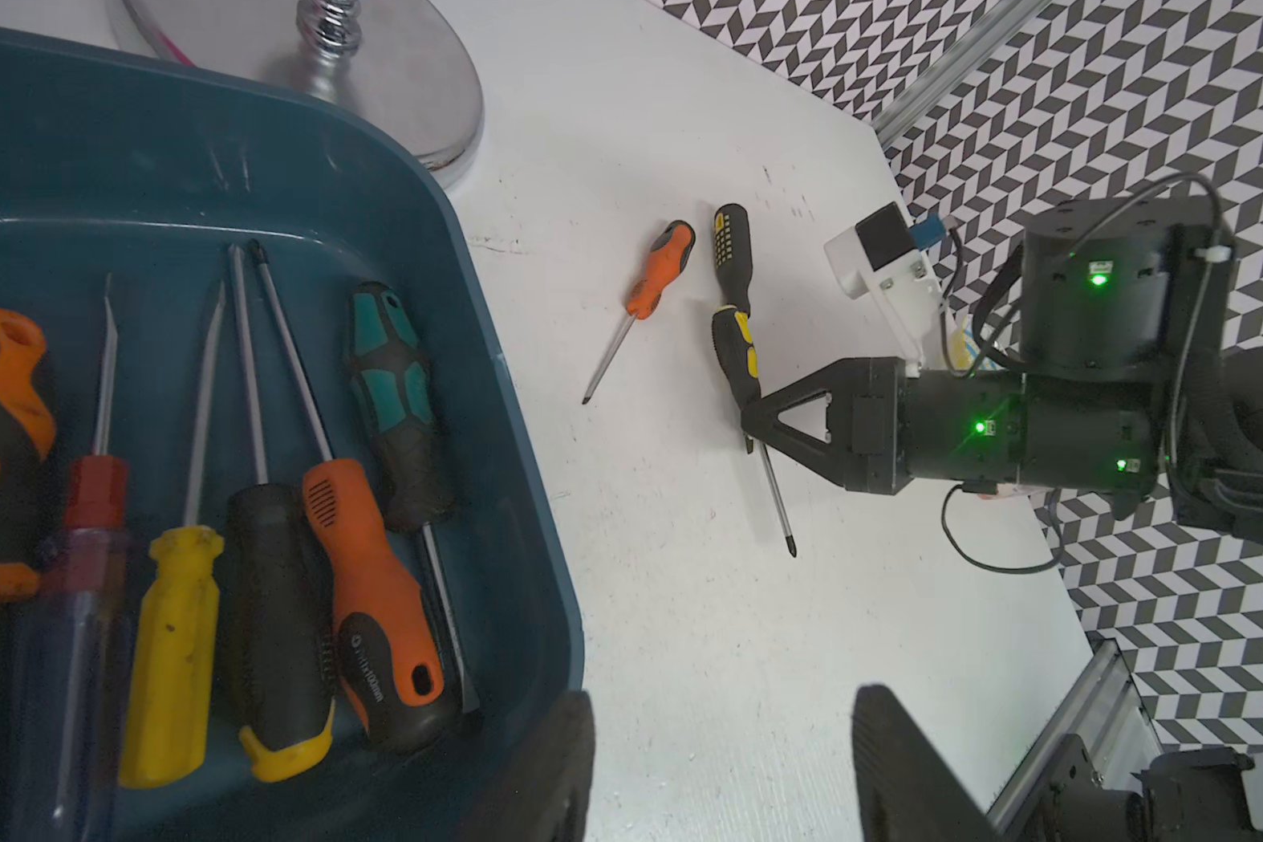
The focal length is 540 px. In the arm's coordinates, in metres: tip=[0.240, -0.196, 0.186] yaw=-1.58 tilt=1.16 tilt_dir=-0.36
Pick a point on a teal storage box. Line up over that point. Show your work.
Teal storage box: pixel (71, 161)
Going straight down, the gripper lands at: (448, 724)
Gap right in the picture ≈ -0.159 m
Gap up in the picture ≈ 0.150 m
Picture right, in the arm's axes = (cos(yaw), sin(yaw)) = (cos(-1.58), sin(-1.58)) = (-0.009, -1.000)
Picture up, in the arm's axes = (-sin(yaw), cos(yaw)) = (1.000, -0.009)
Move = gap right × picture right + gap up × picture up = -0.159 × (-0.009, -1.000) + 0.150 × (1.000, -0.009) = (0.151, 0.158) m
Target = tip + move = (0.240, -0.196) + (0.151, 0.158) = (0.391, -0.038) m
Length of the move = √(0.151² + 0.158²) = 0.219 m
Lined up already (within 0.02 m)? 0.219 ≥ 0.02, so no
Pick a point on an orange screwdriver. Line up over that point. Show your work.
Orange screwdriver: pixel (382, 632)
Going straight down, the gripper lands at: (448, 724)
Gap right in the picture ≈ -0.028 m
Gap up in the picture ≈ 0.025 m
Picture right, in the arm's axes = (cos(yaw), sin(yaw)) = (cos(-1.58), sin(-1.58)) = (-0.009, -1.000)
Picture up, in the arm's axes = (-sin(yaw), cos(yaw)) = (1.000, -0.009)
Move = gap right × picture right + gap up × picture up = -0.028 × (-0.009, -1.000) + 0.025 × (1.000, -0.009) = (0.025, 0.028) m
Target = tip + move = (0.240, -0.196) + (0.025, 0.028) = (0.265, -0.168) m
Length of the move = √(0.025² + 0.028²) = 0.038 m
Lined up already (within 0.02 m)? 0.038 ≥ 0.02, so no
